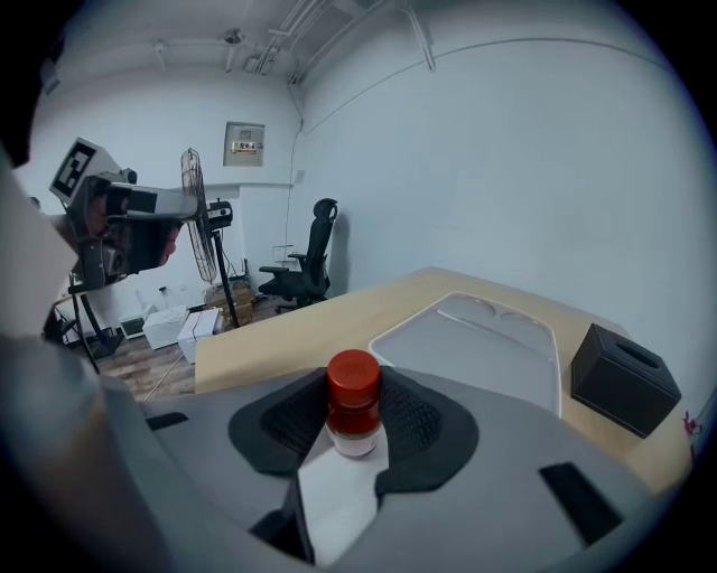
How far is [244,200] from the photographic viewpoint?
5.403 feet

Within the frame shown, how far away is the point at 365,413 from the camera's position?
8.8 centimetres

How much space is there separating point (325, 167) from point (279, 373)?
71.93 inches

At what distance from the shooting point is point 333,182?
145.2 centimetres

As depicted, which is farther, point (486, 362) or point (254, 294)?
point (254, 294)

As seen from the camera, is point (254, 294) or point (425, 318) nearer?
point (425, 318)

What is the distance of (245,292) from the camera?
5.765 feet

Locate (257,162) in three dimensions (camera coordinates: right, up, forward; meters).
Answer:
(-1.182, 1.405, 1.560)

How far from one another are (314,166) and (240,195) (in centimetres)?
91.5

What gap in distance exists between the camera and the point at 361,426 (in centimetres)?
9.0

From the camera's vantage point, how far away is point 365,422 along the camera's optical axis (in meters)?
0.090

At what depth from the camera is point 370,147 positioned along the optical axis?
107.4 centimetres

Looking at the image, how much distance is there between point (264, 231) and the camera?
191.3 centimetres

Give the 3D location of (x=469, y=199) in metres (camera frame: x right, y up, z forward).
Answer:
(0.564, 0.420, 0.714)

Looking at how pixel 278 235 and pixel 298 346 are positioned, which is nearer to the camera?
pixel 298 346

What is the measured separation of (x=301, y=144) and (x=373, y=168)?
1.363 m

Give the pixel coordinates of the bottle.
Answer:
[354, 402]

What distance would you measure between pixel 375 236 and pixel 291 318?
1005 millimetres
